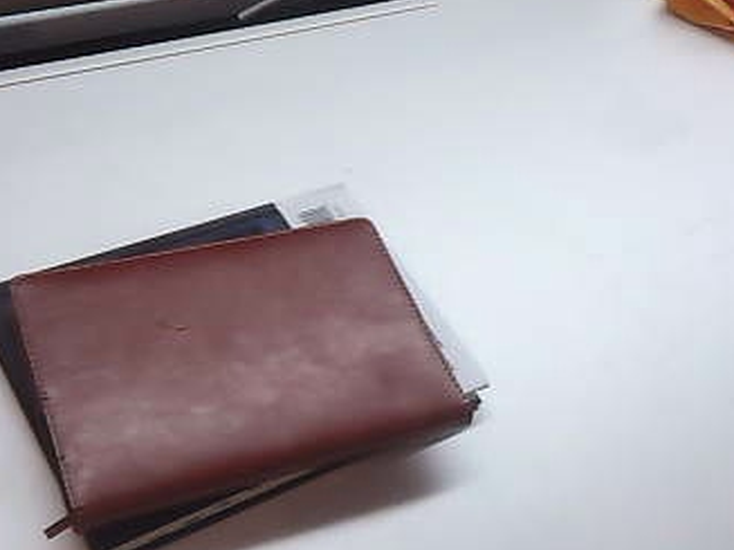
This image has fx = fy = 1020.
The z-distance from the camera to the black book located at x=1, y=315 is 21.8 in.
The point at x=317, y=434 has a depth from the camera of 20.7 in.
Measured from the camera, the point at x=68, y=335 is 20.8 in away.
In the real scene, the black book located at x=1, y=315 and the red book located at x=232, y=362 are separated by 5.2 in, point to point.
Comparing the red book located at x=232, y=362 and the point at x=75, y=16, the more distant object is the point at x=75, y=16.
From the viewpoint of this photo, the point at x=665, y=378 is 26.3 in away.
